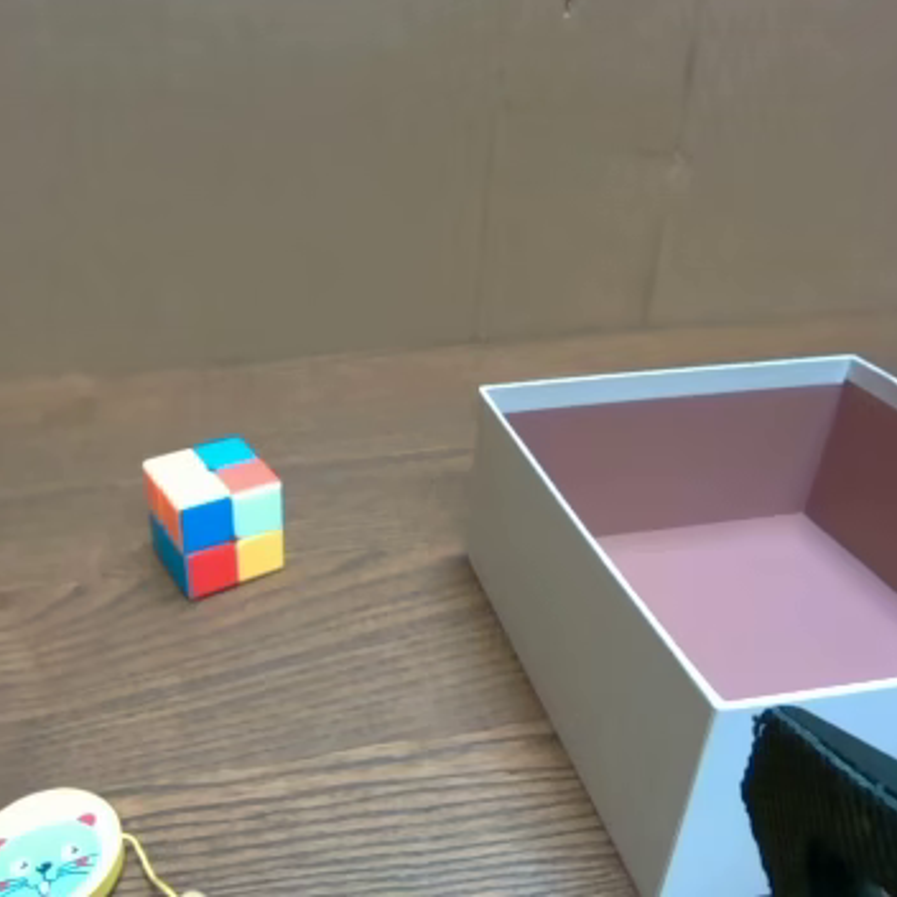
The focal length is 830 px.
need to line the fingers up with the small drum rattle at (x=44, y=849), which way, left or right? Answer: left
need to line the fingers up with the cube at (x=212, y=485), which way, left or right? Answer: left
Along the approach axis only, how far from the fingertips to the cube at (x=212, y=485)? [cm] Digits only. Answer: 25.3
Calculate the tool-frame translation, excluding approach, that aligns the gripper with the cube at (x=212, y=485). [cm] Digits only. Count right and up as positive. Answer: -6.0, -10.8
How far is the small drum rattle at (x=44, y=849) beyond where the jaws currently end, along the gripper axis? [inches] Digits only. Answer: 4.1
